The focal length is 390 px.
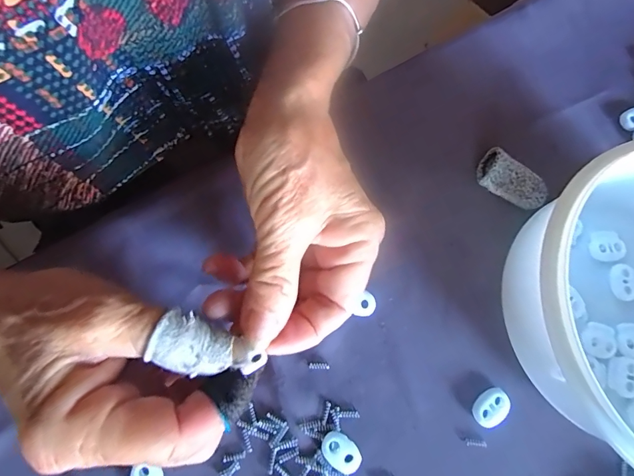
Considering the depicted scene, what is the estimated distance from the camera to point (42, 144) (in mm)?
210

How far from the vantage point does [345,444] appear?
0.223m

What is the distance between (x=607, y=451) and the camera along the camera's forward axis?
22.5cm

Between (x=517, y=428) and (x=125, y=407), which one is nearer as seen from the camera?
(x=125, y=407)

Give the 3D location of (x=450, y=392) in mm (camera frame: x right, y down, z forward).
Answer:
(77, 88, 234)

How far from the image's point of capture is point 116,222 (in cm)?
24.6

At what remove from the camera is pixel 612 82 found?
275mm

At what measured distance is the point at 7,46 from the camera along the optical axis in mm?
158

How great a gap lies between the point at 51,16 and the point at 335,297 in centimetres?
16.9

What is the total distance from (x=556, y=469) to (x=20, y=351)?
0.266 meters

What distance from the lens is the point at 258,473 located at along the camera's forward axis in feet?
0.729

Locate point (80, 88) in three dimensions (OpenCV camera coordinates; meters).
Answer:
(-0.116, -0.074, 0.189)

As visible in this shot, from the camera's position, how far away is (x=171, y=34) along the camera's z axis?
192 millimetres

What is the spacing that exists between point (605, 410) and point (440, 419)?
89mm

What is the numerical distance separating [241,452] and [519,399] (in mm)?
158

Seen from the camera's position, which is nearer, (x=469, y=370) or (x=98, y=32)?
(x=98, y=32)

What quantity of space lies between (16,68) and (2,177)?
0.236ft

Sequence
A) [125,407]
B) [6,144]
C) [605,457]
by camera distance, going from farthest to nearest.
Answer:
1. [605,457]
2. [6,144]
3. [125,407]

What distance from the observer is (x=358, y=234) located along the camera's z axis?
181 millimetres

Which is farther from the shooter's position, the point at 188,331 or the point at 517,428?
the point at 517,428

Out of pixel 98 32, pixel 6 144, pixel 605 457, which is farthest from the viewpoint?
pixel 605 457

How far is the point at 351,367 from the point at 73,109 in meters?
0.204

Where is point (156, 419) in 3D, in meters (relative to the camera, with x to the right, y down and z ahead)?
(-0.058, 0.065, 0.150)
